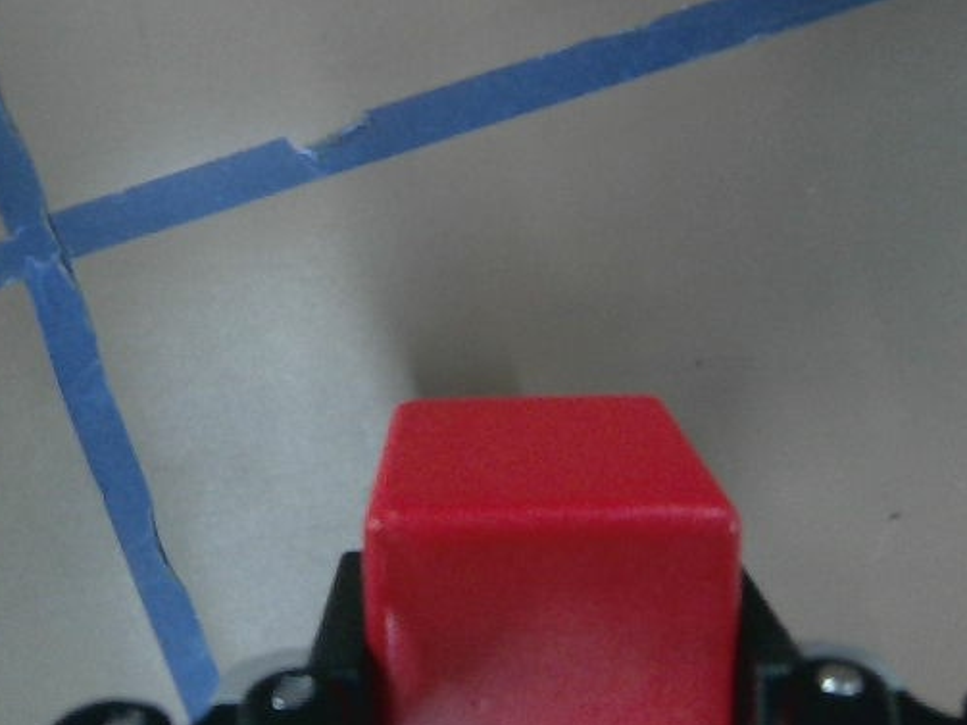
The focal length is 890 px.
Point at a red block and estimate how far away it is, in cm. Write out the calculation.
Pixel: (552, 549)
Edge pixels: (364, 567), (739, 567)
Size in pixels = 739 − 364 = 375 px
Physical size ≈ 5.0 cm
Depth = focal length × physical size / size in pixels = 890 × 5.0 / 375 = 11.9 cm
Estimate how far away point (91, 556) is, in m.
0.189
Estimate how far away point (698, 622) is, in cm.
11.9
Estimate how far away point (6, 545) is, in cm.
18.9
